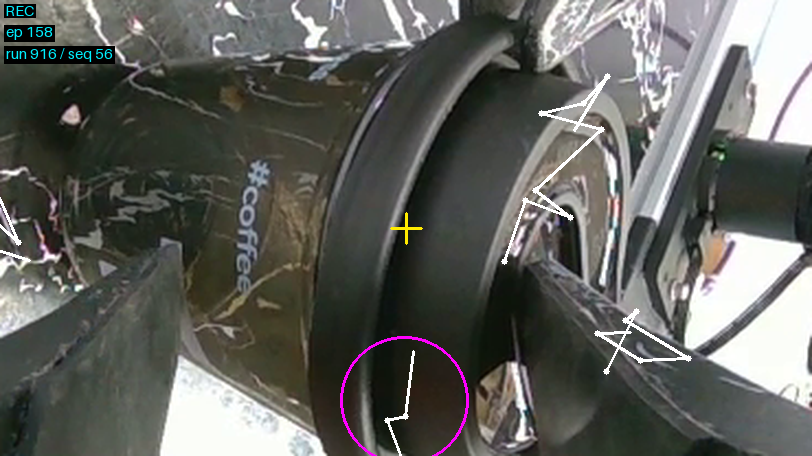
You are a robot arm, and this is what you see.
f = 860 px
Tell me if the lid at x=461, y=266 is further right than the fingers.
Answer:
yes
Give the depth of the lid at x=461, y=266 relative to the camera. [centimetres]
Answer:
12.3 cm
